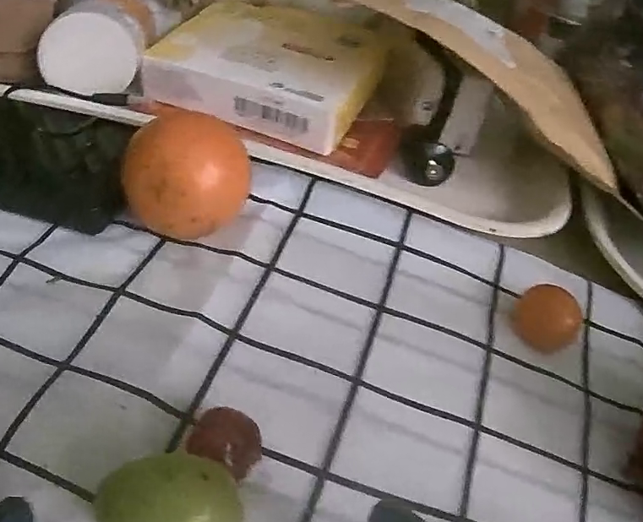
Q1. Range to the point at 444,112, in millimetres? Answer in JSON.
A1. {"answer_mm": 332}

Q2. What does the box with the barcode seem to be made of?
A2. It seems to be made of thin printed cardboard.

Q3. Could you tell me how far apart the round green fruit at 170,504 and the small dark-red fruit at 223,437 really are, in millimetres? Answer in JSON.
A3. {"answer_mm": 30}

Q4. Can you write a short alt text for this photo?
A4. Several fruits are spread over a checked cloth, with a cluttered tray behind them.

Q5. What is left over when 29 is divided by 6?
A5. The remainder is 5, because 6 times 4 is 24.

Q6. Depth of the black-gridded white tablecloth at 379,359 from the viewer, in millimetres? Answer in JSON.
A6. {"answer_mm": 225}

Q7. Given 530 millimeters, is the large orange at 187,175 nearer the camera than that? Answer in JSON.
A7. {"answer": true}

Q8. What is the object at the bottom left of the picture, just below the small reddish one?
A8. It is a green, rounded fruit that looks like an apple or a similar fruit.

